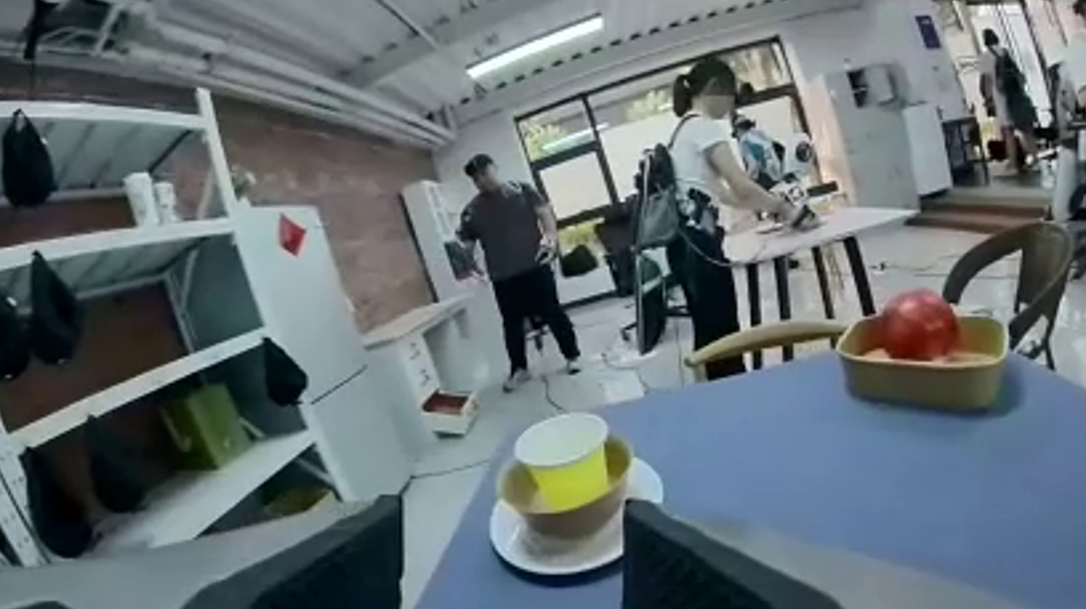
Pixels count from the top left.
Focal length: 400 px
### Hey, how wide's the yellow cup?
Roughly 6 centimeters

